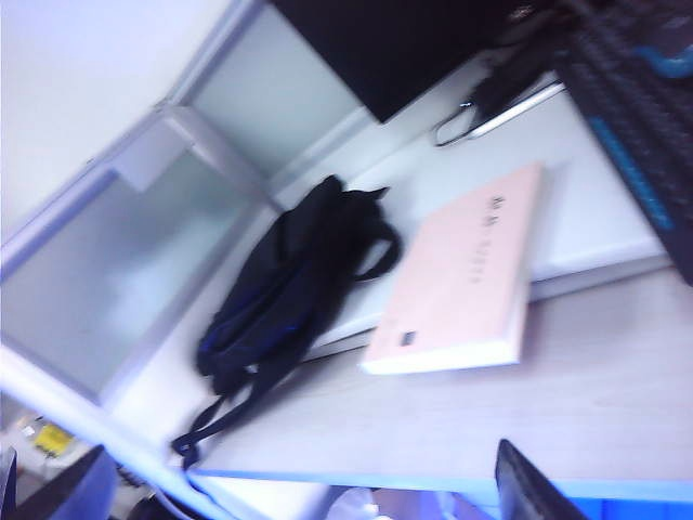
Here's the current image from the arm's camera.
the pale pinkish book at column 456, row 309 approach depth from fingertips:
27.3 centimeters
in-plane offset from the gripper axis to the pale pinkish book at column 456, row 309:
right: 9.1 centimeters, down: 17.3 centimeters
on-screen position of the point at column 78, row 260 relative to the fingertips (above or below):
above
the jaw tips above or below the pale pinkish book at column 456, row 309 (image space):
below
